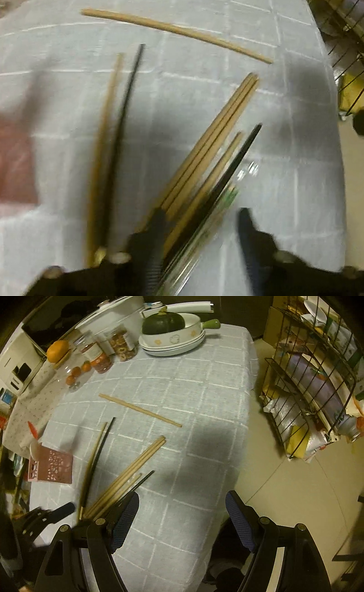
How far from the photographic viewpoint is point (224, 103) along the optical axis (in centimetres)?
21.2

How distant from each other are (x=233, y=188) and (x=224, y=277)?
0.078 meters

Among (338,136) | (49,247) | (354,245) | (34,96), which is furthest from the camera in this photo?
(354,245)

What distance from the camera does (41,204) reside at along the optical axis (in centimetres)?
16.7

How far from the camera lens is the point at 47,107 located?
193mm

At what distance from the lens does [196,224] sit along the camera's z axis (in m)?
0.176

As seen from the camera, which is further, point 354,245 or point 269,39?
point 354,245

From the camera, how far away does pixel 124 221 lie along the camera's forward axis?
0.172m

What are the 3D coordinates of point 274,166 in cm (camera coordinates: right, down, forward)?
(8.5, 1.6, 19.8)

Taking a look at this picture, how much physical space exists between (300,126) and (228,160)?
92mm

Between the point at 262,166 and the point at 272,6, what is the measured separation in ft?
0.814

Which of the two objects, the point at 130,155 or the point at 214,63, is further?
the point at 214,63

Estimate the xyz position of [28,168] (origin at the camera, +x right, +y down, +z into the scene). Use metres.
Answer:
(-0.135, 0.016, 0.165)

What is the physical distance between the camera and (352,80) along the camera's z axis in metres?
0.400

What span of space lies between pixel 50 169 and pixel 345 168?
0.643m

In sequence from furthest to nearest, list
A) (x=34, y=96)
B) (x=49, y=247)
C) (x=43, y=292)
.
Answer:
(x=34, y=96) → (x=49, y=247) → (x=43, y=292)

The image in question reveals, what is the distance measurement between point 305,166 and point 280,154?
31 millimetres

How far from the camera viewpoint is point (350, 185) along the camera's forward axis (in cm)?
48.3

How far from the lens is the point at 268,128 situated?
0.209 metres

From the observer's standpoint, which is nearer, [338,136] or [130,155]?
[130,155]

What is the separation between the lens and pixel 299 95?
0.226 m

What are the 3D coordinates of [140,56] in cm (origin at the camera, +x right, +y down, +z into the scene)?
(-4.4, -9.4, 21.8)

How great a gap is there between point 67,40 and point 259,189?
261mm
